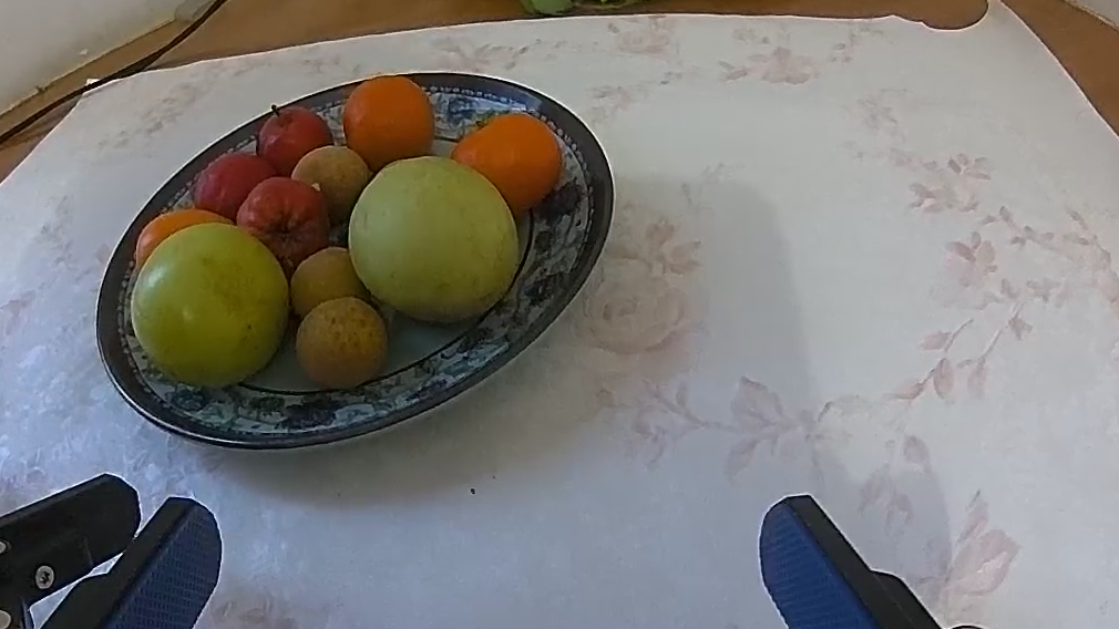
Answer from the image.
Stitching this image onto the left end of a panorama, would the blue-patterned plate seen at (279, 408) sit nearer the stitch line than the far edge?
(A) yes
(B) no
(B)
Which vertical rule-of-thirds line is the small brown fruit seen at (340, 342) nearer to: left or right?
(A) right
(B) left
(B)
